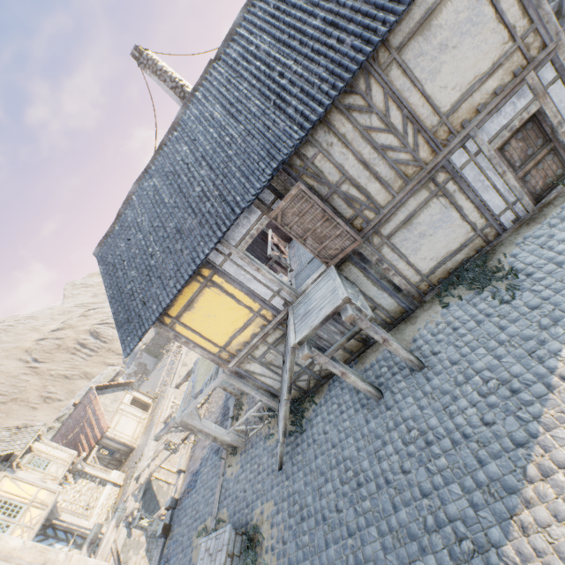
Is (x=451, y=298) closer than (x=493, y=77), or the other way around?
(x=493, y=77)

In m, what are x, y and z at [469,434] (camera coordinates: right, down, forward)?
(3.68, 3.00, 5.57)

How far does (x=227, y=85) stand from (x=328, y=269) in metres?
5.66

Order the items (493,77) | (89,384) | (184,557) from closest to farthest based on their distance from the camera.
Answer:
(493,77) → (184,557) → (89,384)

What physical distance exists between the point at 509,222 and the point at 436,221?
197 centimetres

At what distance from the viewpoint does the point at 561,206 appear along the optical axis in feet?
22.7

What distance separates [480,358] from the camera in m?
6.26

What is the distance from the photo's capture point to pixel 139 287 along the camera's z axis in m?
8.64

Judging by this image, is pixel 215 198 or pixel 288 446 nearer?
pixel 215 198

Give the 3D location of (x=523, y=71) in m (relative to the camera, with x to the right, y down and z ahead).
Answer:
(5.10, -4.48, 5.99)

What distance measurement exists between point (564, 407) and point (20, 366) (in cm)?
9506

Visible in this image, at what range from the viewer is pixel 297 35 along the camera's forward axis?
638 centimetres

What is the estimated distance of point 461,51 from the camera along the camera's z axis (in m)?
5.84

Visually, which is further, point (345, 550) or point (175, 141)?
point (175, 141)

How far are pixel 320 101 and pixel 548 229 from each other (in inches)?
245

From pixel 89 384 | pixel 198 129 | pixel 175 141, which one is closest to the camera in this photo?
pixel 198 129

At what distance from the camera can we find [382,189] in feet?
23.1

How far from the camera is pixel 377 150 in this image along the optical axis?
21.8 ft

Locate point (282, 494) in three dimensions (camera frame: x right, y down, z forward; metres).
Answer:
(-0.01, 6.33, 8.42)

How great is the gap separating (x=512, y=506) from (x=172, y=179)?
34.1ft

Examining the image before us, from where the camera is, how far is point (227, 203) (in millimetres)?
6938

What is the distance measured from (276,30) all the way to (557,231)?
324 inches

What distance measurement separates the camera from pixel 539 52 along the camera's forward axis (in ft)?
19.3
